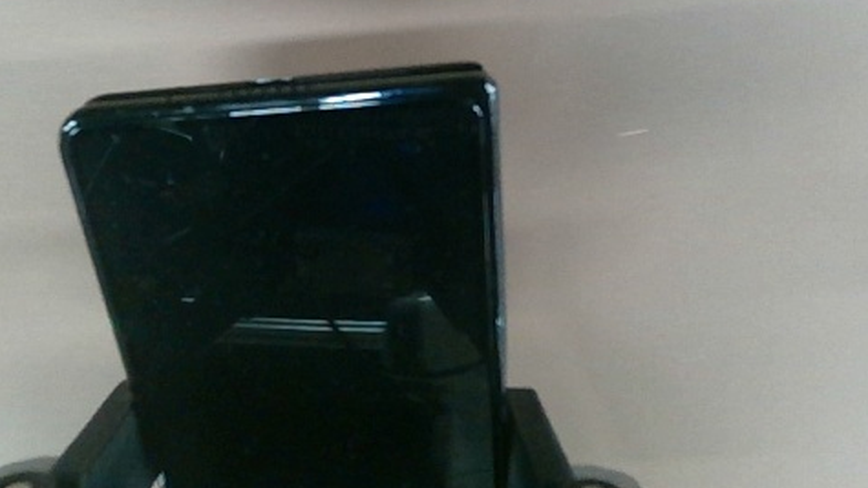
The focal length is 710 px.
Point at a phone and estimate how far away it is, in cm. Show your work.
Position in the image: (293, 233)
Endpoints: (118, 338), (501, 325)
Size in pixels = √((501 - 118)² + (338 - 325)²) = 383 px
True size ≈ 6.8 cm
Depth = focal length · true size / size in pixels = 710 · 6.8 / 383 = 12.6 cm
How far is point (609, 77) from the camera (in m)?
0.192
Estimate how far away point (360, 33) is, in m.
0.189
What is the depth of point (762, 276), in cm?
21.6
